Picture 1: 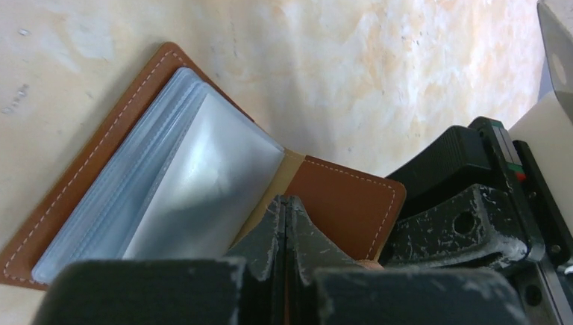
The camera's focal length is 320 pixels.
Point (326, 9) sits 18.2 cm from the camera.
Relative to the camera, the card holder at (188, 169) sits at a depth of 13.4 cm.
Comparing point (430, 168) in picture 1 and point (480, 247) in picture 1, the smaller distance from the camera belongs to point (480, 247) in picture 1.
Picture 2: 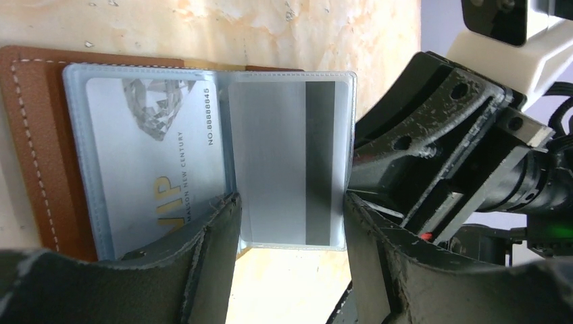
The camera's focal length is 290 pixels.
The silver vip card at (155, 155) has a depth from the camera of 10.9 cm.
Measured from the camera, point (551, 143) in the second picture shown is 16.9 cm away.
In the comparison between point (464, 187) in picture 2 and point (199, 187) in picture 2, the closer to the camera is point (199, 187) in picture 2.
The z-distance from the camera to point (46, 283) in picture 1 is 11.5 cm.
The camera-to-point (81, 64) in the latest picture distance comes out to 8.6 cm.
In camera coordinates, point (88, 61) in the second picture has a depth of 9.7 cm.
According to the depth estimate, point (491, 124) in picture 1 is 12.6 cm from the camera.
